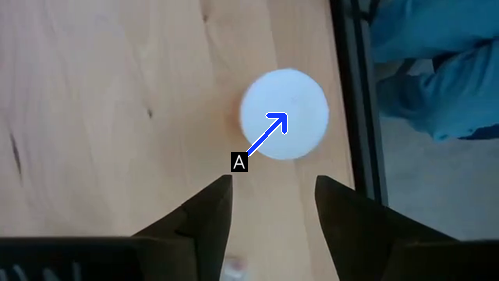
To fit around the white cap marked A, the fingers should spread 44 mm.
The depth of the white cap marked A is 122 mm.
